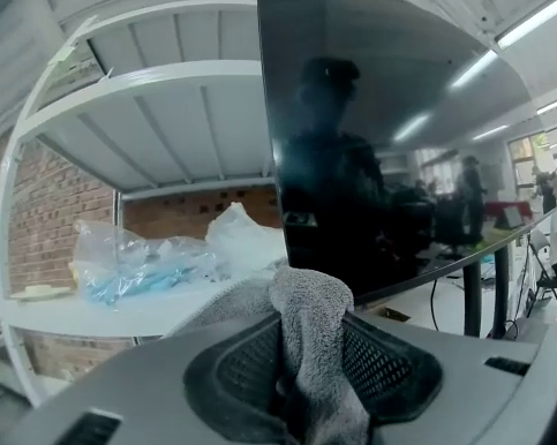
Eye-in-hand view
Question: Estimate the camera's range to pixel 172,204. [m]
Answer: 0.81 meters.

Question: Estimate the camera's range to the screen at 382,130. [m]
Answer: 0.18 meters.

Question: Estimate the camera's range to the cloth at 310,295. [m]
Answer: 0.09 meters.

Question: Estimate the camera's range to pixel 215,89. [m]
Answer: 0.31 meters.

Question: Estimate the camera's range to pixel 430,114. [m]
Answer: 0.18 meters.

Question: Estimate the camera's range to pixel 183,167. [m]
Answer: 0.65 meters.

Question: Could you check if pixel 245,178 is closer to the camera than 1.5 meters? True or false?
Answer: True.

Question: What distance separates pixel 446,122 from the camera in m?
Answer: 0.18 meters.

